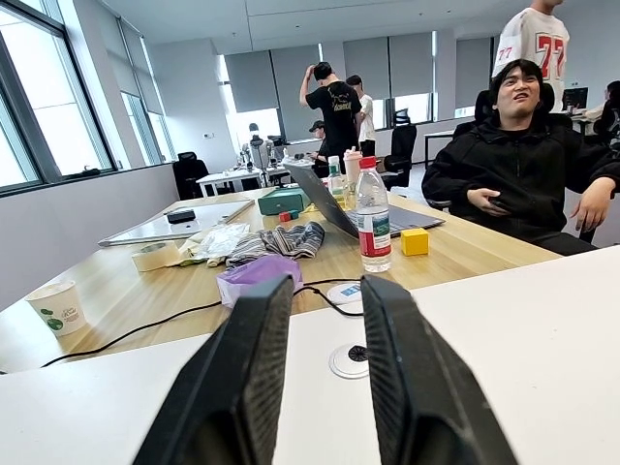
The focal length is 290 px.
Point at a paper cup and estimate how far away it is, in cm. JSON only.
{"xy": [54, 302], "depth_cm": 51.8}
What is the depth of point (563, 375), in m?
0.30
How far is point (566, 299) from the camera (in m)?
0.41
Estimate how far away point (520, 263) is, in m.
0.55
